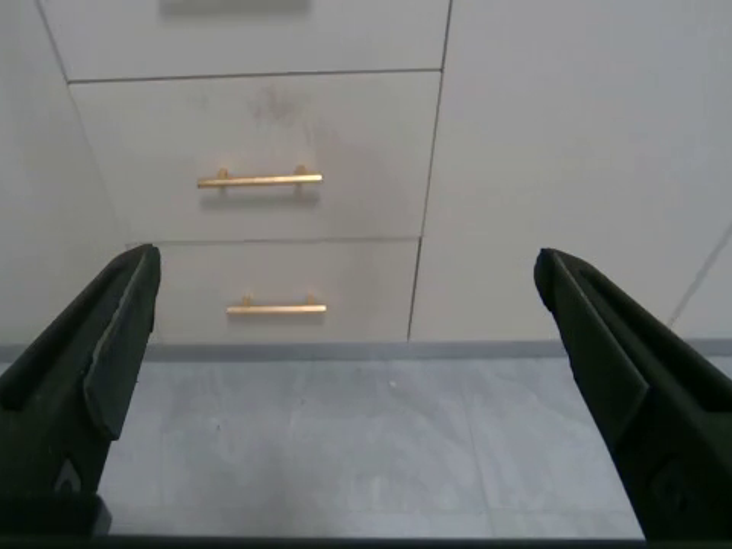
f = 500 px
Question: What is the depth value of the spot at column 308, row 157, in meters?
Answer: 0.605 meters

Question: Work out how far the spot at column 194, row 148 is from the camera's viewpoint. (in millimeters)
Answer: 584 millimeters

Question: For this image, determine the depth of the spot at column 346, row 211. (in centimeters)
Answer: 66.8 centimeters

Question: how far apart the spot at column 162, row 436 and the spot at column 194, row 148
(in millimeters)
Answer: 525 millimeters

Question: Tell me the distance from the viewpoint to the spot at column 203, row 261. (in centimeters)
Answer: 71.6 centimeters

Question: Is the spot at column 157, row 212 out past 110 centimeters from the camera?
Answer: no

